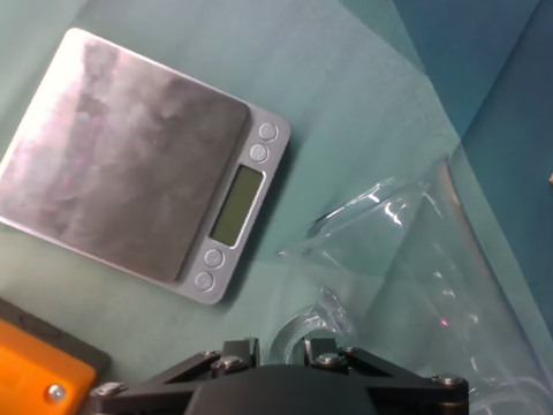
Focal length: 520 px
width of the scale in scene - 12.4 centimeters
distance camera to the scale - 25.9 centimeters
